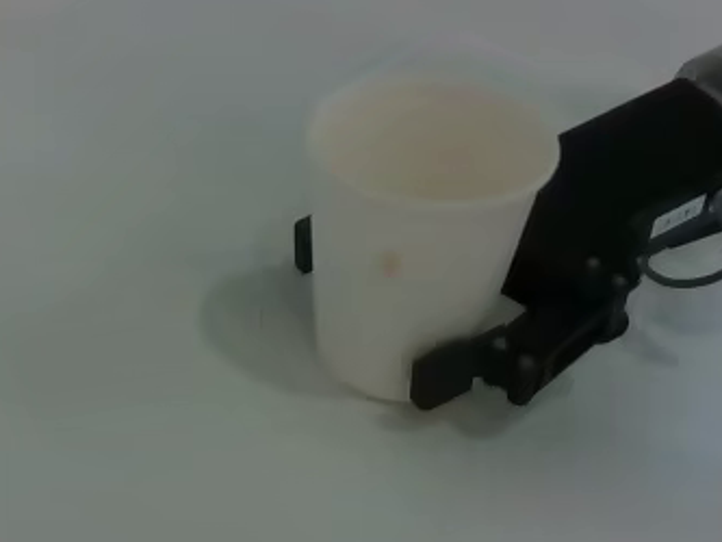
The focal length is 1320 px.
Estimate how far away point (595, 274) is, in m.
0.39
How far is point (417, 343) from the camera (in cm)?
40.3
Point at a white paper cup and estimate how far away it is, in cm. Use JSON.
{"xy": [421, 222], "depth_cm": 36.7}
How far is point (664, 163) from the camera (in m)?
0.41
